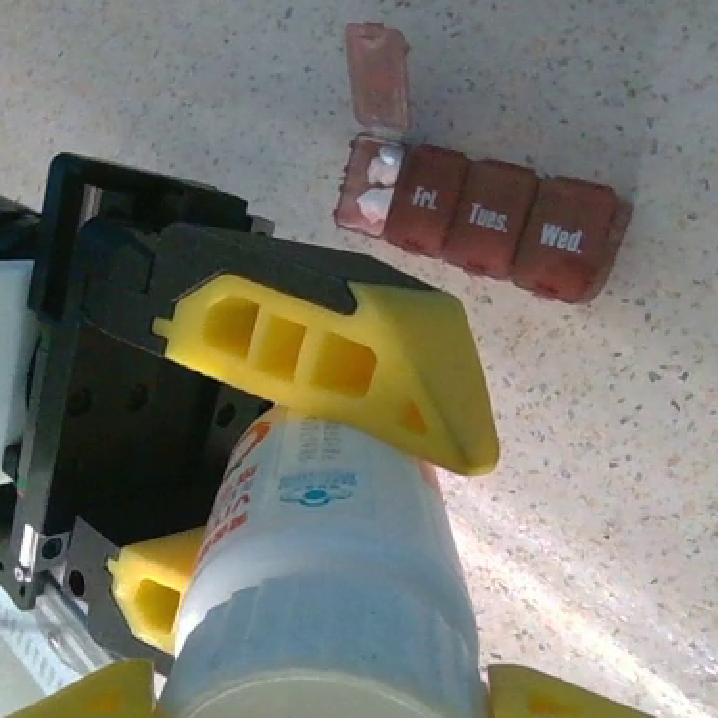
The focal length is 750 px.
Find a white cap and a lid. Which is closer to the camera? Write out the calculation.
White cap: at (323, 701), depth: about 7.4 cm
Lid: at (379, 48), depth: about 27.1 cm
Comparison: 7.4 < 27.1
Closer to the camera: white cap
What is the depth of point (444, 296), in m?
0.15
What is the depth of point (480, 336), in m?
0.30
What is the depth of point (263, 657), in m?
0.08
